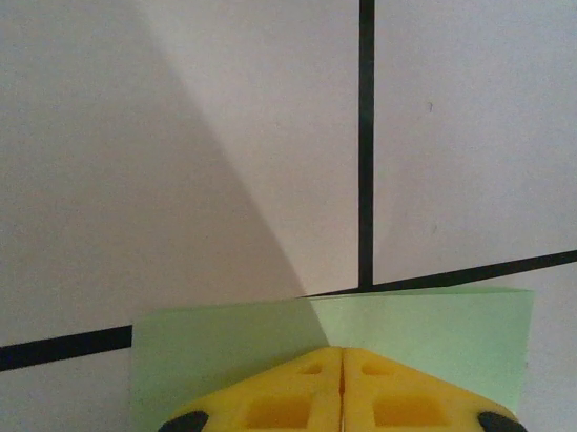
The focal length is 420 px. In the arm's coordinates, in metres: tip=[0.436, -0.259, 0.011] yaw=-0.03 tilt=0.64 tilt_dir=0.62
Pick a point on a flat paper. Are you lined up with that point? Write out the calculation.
Flat paper: at (441, 329)
Going straight down, the gripper lands at: (339, 366)
Offset right in the image ≈ 0.031 m
Offset up in the image ≈ 0.003 m
Image right, in the arm's axes = (cos(yaw), sin(yaw)) = (cos(-0.03), sin(-0.03)) = (1.000, -0.030)
Image up, in the arm's axes = (-sin(yaw), cos(yaw)) = (0.030, 1.000)
Move = offset right · image right + offset up · image up = 0.031 · (1.000, -0.030) + 0.003 · (0.030, 1.000) = (0.031, 0.002) m
New position = tip + move = (0.436, -0.259) + (0.031, 0.002) = (0.467, -0.257) m
Length of the move = √(0.031² + 0.002²) = 0.031 m
Lined up (within 0.02 m)? 0.031 ≥ 0.02, so no
